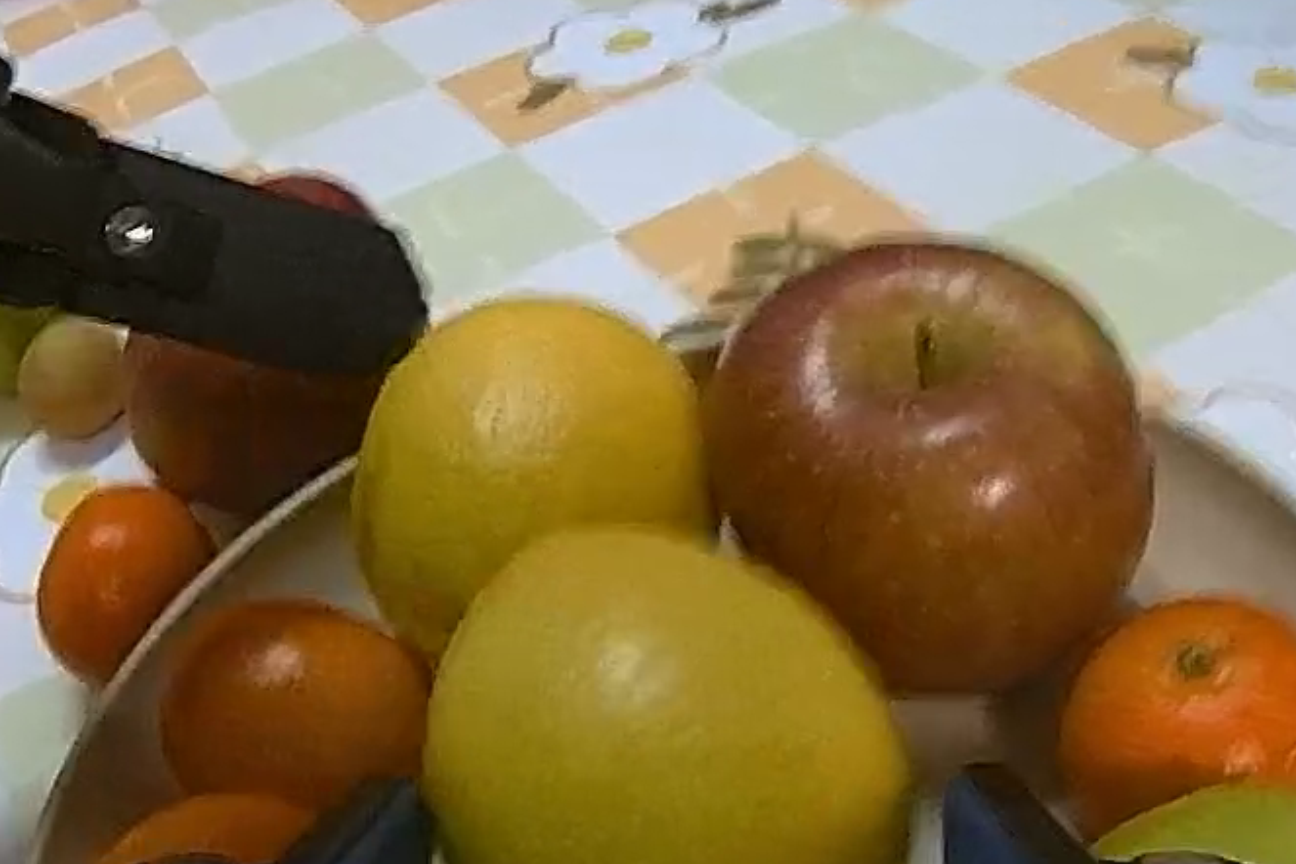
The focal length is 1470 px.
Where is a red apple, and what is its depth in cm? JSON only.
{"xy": [923, 423], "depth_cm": 18.3}
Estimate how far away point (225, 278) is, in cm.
13.9
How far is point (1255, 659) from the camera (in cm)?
17.1
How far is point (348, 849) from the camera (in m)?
0.110
